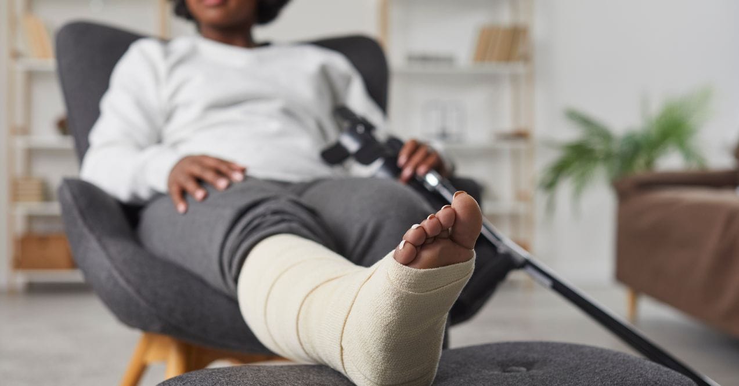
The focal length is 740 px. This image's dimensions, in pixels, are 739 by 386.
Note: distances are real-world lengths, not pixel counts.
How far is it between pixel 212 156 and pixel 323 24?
2.74 metres

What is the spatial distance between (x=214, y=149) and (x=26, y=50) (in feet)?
8.77

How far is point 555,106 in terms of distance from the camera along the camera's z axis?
12.7 feet

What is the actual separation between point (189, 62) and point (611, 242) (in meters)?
3.00

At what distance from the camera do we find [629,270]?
2516 mm

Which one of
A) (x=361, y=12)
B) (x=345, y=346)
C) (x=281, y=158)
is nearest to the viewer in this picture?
(x=345, y=346)

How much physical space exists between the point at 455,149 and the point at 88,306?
1921mm

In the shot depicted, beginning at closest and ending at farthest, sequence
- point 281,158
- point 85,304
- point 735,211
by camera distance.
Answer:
1. point 281,158
2. point 735,211
3. point 85,304

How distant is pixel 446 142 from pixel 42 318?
1.99m

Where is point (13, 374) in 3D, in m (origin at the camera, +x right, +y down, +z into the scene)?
(-0.87, 0.45, 1.81)

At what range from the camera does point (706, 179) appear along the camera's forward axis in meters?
2.52

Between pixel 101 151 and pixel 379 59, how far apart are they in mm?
728

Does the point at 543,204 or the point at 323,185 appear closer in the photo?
the point at 323,185

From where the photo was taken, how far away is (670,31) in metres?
3.98

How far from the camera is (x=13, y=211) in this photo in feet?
11.1

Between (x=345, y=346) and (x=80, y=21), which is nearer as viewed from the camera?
(x=345, y=346)

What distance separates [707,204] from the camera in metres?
2.05

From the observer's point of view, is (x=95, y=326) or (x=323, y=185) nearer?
(x=323, y=185)

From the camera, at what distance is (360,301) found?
0.63 m

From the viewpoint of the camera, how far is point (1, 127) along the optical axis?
357 cm

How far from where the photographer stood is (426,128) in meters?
3.80

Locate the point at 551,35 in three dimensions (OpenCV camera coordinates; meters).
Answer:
(0.95, -0.83, 3.86)

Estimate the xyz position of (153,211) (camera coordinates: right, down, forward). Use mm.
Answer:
(-338, 29, 1152)
